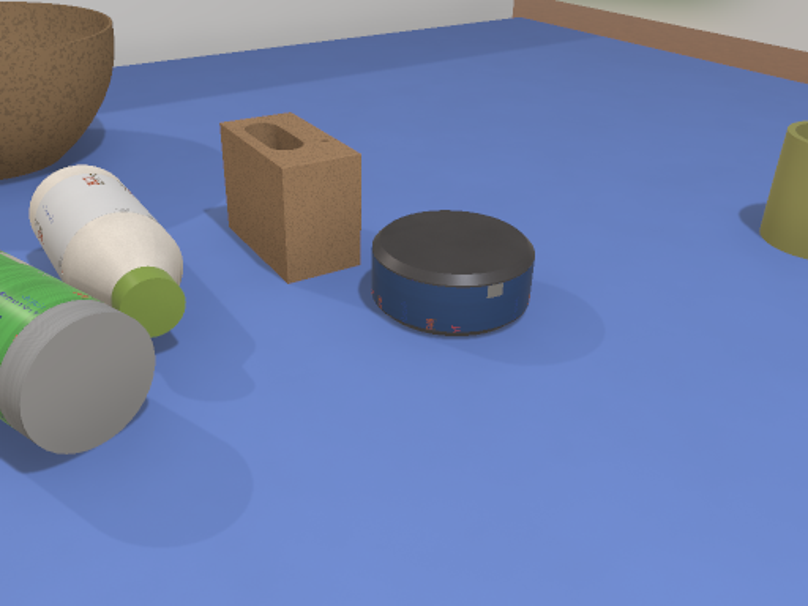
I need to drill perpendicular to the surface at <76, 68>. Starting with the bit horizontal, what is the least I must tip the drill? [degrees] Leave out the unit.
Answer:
9
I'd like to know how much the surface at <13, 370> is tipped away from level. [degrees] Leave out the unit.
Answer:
56
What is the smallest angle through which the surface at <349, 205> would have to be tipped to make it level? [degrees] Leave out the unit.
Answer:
90
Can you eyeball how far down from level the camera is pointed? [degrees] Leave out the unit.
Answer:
30
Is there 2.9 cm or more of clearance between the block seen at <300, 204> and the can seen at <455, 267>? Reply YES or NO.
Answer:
NO
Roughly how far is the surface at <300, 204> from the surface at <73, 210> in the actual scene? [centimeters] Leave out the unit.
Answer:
11.2
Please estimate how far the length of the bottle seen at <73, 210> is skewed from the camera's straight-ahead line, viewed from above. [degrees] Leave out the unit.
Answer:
35
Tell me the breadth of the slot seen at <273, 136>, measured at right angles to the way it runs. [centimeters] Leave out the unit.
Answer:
2.1
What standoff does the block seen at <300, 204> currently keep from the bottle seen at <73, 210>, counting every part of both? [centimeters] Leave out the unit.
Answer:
5.6
